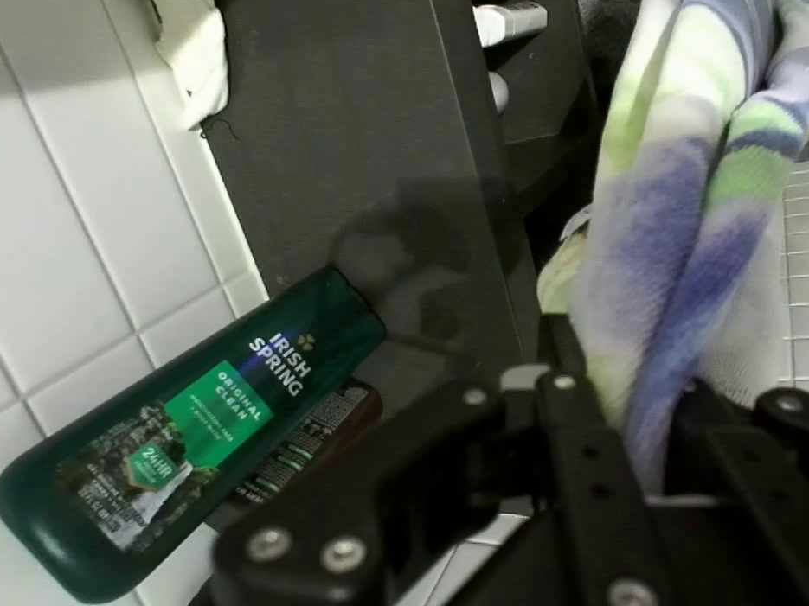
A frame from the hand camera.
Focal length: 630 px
The green bottle at x=106, y=494 — real length?

9.1 in

In the real world, how wide is the green bottle at x=106, y=494?

3.1 in

what is distance between the towel at x=717, y=94 and the green bottle at x=106, y=494

13.0 in

